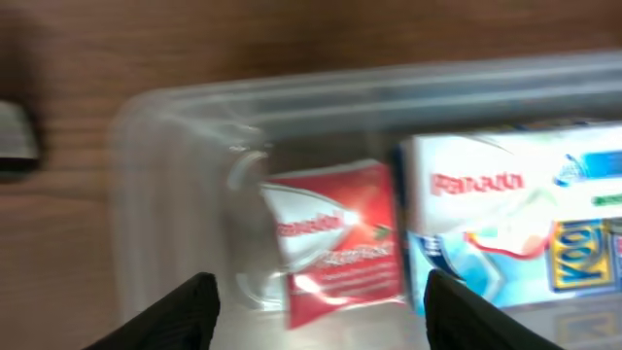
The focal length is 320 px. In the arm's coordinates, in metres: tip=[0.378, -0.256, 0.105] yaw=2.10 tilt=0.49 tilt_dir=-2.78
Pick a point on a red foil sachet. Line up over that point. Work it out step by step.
Red foil sachet: at (334, 238)
Spot straight below the gripper: (299, 243)
Offset right in the image ≈ 0.019 m
Offset up in the image ≈ 0.003 m
Image right, in the arm's axes = (cos(yaw), sin(yaw)) = (cos(2.10), sin(2.10)) = (-0.505, 0.863)
Image up, in the arm's axes = (-sin(yaw), cos(yaw)) = (-0.863, -0.505)
Move = offset right × image right + offset up × image up = 0.019 × (-0.505, 0.863) + 0.003 × (-0.863, -0.505) = (-0.012, 0.015) m
Target = tip + move = (0.378, -0.256) + (-0.012, 0.015) = (0.366, -0.241) m
Distance to move = √((-0.012)² + 0.015²) = 0.019 m
Lined up before the move (within 0.02 m)? 0.019 < 0.02, so yes
